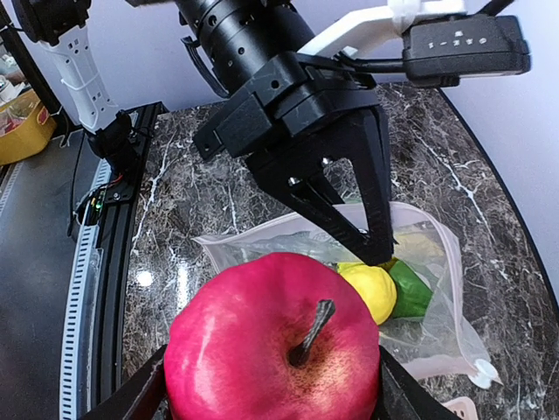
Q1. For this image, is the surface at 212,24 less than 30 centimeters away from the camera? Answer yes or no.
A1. Yes.

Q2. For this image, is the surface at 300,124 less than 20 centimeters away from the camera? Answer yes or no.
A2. Yes.

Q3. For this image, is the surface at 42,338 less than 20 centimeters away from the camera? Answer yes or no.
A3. No.

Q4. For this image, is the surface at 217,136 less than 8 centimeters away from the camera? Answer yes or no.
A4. No.

